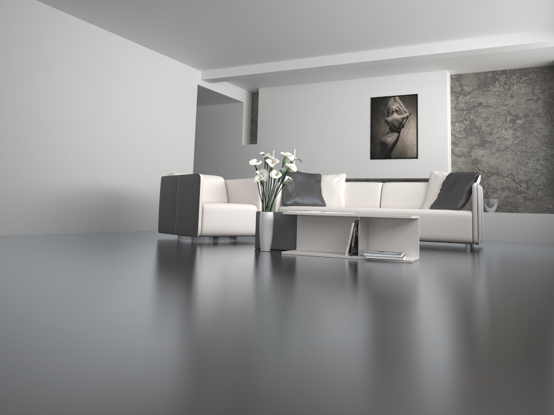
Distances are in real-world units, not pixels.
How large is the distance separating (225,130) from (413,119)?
3445mm

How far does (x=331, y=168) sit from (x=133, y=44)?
3.63 meters

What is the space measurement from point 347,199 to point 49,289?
14.9 ft

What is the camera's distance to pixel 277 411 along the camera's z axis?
0.87 metres

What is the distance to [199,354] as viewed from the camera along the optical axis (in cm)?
119

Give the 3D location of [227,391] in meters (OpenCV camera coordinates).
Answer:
(-0.09, 0.33, 0.96)

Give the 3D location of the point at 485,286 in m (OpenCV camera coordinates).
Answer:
(0.98, 0.37, 2.44)

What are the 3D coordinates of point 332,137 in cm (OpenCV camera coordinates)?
(91, -116, 830)

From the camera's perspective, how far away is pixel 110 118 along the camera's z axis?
20.7 feet

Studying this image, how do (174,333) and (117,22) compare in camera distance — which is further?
(117,22)

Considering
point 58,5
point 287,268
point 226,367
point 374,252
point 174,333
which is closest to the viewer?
point 226,367

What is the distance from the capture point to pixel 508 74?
7.32 metres

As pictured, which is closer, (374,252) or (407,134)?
(374,252)

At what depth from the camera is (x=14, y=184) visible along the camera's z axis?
205 inches

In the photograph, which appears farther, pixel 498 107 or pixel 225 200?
pixel 498 107

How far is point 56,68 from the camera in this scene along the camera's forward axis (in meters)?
5.56

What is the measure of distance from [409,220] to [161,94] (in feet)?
15.0

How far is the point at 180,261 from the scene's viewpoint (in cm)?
318

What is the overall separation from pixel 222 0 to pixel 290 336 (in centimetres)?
454

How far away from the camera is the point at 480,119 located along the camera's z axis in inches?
295

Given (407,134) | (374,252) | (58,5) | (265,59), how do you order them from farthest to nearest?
(407,134) > (265,59) > (58,5) > (374,252)

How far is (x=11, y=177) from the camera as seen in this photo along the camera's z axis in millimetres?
5184

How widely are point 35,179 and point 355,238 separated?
3620 mm
